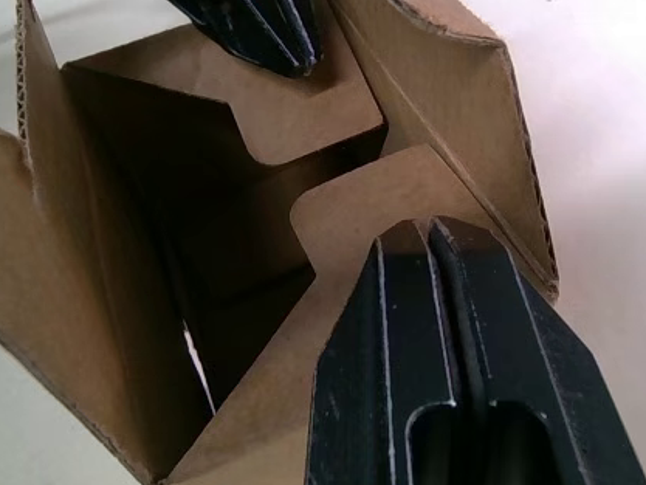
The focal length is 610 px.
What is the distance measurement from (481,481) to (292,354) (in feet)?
0.14

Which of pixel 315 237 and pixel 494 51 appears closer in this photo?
pixel 494 51

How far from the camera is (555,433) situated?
5.7cm

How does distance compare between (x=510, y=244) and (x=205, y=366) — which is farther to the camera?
(x=205, y=366)

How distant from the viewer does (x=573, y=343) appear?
0.07 meters

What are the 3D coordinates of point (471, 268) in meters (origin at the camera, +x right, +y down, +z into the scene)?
(0.019, 0.003, 0.076)

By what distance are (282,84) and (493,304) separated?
86 mm

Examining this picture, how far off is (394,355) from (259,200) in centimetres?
9.6

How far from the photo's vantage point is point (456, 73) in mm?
96

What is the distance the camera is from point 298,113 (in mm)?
137

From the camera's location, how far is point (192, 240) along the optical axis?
153 millimetres

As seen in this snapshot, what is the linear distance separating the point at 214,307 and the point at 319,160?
4.4cm

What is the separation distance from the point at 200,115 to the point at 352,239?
0.06 metres

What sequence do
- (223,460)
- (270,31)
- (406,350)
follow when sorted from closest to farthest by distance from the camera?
(406,350) → (223,460) → (270,31)

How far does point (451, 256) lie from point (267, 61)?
71mm

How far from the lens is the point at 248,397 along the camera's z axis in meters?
0.10

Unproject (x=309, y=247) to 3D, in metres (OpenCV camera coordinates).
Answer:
(-0.002, 0.001, 0.113)

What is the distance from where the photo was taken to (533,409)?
0.192ft

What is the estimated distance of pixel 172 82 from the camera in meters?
0.14

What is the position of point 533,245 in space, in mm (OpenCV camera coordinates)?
(33, 1, 93)

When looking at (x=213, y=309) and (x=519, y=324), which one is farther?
(x=213, y=309)

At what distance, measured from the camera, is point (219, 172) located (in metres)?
0.15

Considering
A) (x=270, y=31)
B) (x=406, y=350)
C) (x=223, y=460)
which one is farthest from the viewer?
(x=270, y=31)
